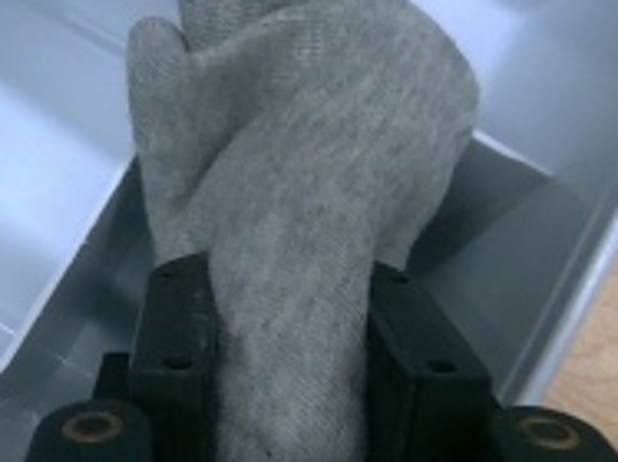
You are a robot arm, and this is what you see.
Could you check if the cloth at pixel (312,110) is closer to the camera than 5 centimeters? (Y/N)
N
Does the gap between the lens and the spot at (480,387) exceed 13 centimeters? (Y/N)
N
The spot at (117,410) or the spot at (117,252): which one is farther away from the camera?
The spot at (117,252)
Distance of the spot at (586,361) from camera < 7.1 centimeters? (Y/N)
N
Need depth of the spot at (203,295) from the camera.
About 8.8 centimeters
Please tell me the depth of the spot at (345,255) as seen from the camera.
About 8.9 centimeters
